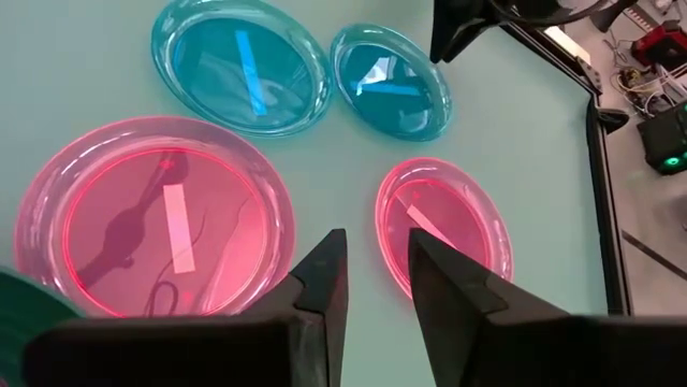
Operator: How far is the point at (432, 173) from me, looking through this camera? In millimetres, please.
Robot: approximately 356 mm
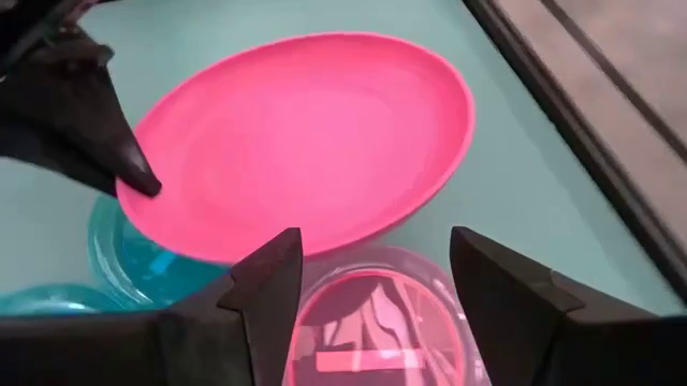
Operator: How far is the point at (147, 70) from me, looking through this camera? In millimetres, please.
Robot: approximately 354 mm
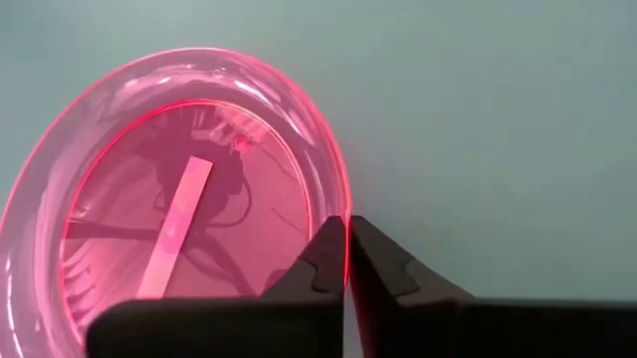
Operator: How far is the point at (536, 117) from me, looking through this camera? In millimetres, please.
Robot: approximately 113 mm
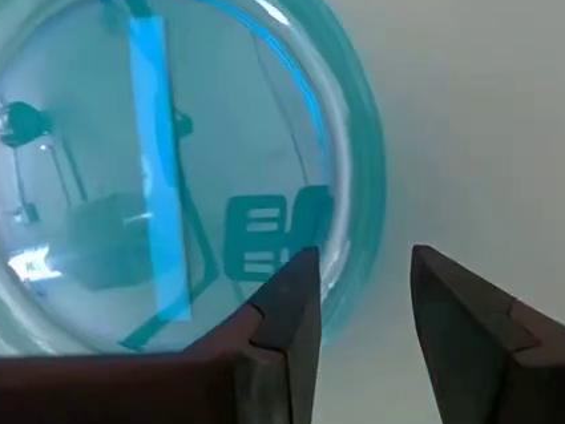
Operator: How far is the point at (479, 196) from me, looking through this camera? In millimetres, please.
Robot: approximately 131 mm
